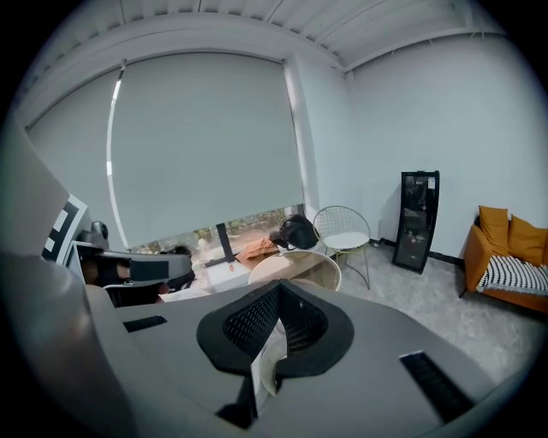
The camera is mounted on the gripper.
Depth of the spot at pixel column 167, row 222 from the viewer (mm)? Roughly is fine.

796 mm

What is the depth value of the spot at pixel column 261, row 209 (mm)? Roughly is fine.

1171 mm

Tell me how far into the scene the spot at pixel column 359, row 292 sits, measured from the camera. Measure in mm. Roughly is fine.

990 mm

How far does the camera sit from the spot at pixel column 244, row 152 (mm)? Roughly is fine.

1005 mm

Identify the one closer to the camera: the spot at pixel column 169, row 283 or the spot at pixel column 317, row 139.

the spot at pixel column 169, row 283

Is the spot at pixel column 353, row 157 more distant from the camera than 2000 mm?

no

